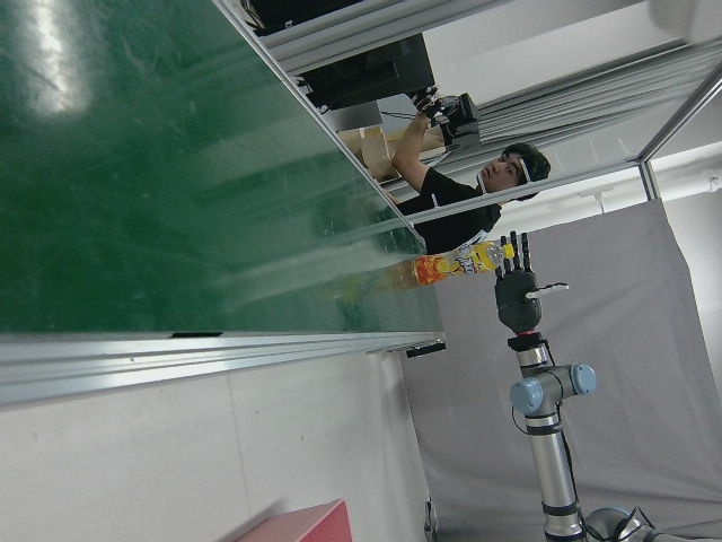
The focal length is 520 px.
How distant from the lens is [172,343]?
0.234 meters

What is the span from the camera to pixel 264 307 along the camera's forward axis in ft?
1.093

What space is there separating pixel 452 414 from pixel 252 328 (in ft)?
5.004

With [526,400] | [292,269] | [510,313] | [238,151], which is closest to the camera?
[238,151]

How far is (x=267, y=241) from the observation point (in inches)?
14.31

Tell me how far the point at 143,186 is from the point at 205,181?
6.1 centimetres

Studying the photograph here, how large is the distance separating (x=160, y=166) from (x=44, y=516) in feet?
0.971

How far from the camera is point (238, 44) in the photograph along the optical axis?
0.397 m

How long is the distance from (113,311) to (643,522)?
1.369 m

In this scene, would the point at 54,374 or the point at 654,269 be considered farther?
the point at 654,269

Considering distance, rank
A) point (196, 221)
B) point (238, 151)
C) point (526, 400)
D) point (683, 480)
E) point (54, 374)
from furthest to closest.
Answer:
point (683, 480) → point (526, 400) → point (238, 151) → point (196, 221) → point (54, 374)

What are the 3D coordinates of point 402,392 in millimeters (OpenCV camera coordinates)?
(129, 396, 1695)

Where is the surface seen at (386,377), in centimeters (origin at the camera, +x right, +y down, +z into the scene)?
(7.0, 31.4, 152.8)

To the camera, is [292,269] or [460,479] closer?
[292,269]

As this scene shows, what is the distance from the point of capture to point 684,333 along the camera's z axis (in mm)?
1567

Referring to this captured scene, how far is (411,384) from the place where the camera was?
5.807ft

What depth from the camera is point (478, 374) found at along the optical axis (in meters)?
1.712

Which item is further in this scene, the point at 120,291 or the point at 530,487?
the point at 530,487

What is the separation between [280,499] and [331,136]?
0.502 m

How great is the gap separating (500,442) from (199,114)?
5.270 feet

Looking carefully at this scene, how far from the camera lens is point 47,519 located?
1.246 ft

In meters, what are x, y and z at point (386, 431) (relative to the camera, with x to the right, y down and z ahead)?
(0.063, 0.428, 1.384)

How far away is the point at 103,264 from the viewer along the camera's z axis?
19.8 cm
